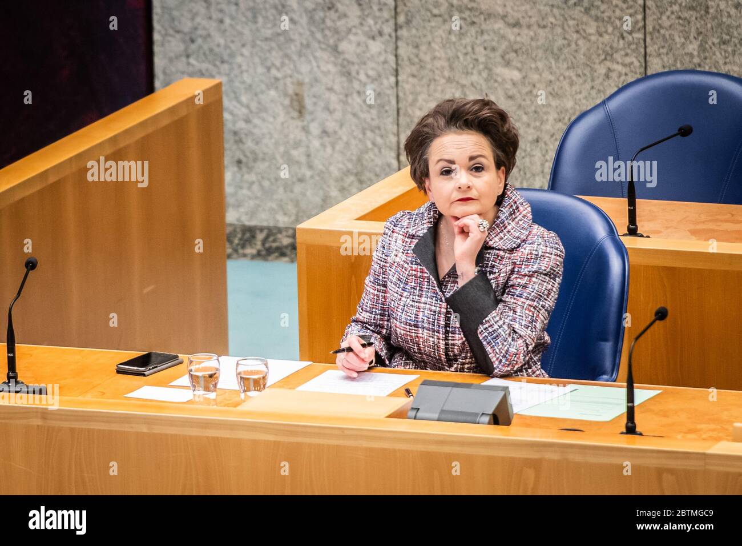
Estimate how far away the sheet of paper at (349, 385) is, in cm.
490.2
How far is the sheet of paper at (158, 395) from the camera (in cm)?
474.2
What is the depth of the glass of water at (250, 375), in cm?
469.1
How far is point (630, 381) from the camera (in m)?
4.059
